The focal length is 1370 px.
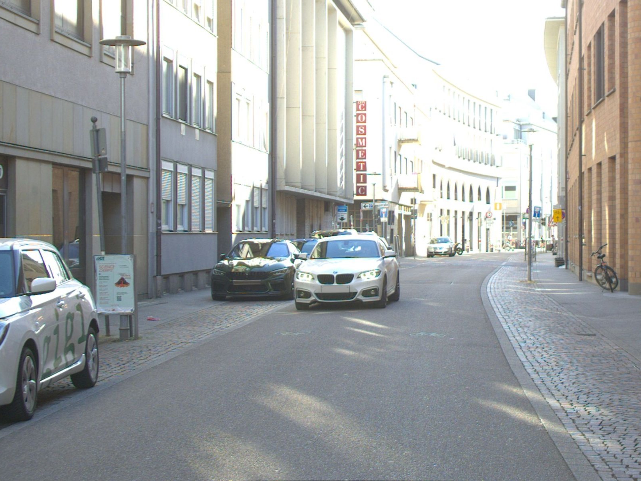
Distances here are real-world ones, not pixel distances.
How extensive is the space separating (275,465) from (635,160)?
27023 millimetres

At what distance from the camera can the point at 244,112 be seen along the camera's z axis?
4065cm

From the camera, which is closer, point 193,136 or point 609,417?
point 609,417

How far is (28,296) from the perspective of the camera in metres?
11.3

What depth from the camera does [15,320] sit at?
10.9 meters

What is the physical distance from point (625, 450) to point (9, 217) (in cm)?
1467

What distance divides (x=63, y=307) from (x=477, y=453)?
14.9 ft

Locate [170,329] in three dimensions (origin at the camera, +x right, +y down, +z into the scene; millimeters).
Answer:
(-2390, 1398, 21851)

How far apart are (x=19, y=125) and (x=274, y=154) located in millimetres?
24051

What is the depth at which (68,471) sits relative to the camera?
28.0 feet

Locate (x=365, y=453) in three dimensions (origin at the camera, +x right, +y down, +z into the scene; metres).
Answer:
(0.29, 1.40, 9.08)

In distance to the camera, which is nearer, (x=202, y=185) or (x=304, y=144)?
(x=202, y=185)

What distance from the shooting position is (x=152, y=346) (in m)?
18.3

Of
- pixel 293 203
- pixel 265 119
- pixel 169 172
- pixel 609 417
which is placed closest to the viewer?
pixel 609 417

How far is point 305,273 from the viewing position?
85.9ft

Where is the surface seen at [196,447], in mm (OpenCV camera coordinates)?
(-846, 1399, 9372)

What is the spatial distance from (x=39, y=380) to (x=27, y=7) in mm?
12700

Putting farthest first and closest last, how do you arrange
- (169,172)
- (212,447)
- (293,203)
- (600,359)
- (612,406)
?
(293,203), (169,172), (600,359), (612,406), (212,447)

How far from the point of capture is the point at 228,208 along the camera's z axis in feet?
133

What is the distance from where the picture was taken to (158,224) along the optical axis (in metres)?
30.6

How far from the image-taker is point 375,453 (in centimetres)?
916

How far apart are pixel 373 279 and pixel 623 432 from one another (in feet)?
51.6
